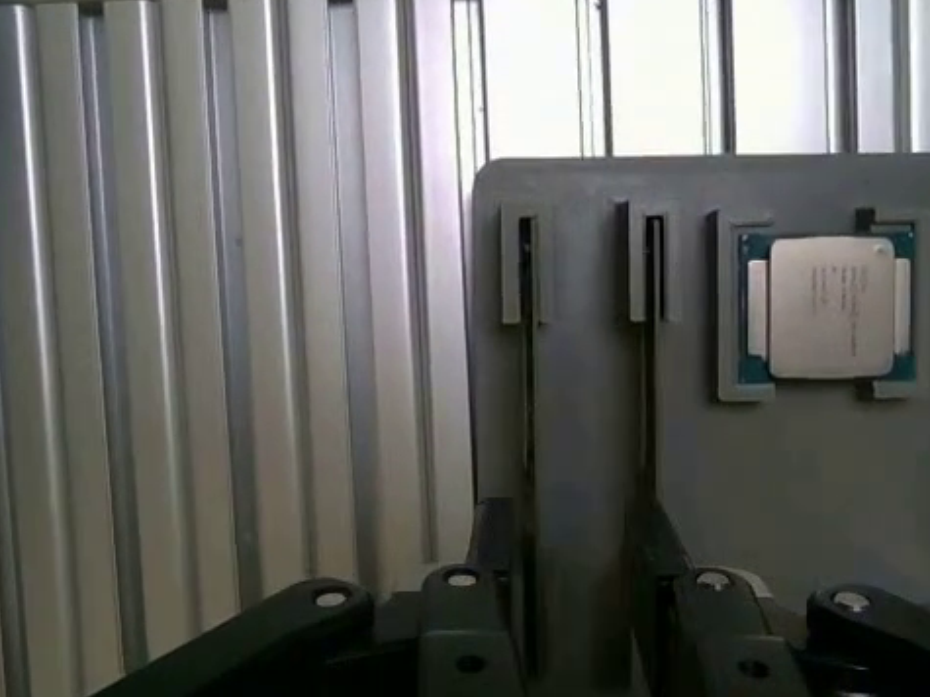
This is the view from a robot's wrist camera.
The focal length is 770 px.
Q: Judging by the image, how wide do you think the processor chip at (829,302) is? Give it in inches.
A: 1.5
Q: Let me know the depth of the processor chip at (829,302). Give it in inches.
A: 9.0
